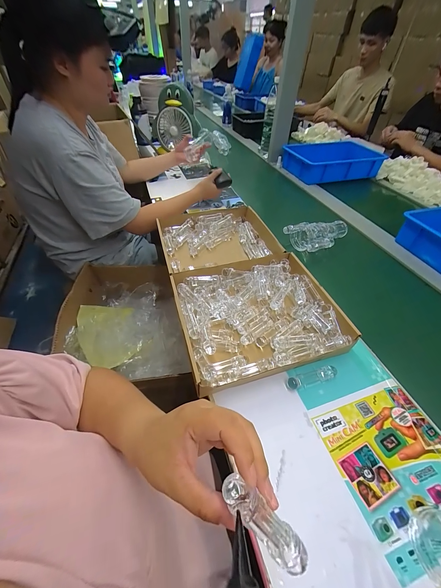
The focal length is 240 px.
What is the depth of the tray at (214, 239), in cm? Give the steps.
Edges: (163, 247), (268, 229)
Real size ≈ 31.6 cm
Size in the image = √((268 − 163)² + (247 − 229)²) = 107 px
Distance = focal length × real size ÷ size in the image = 240 × 31.6 ÷ 107 = 70.9 cm
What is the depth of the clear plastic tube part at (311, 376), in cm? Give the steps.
Edges: (286, 385), (336, 370)
Real size ≈ 9.6 cm
Size in the image = √((336 − 286)² + (385 − 370)²) = 52 px
Distance = focal length × real size ÷ size in the image = 240 × 9.6 ÷ 52 = 44.3 cm
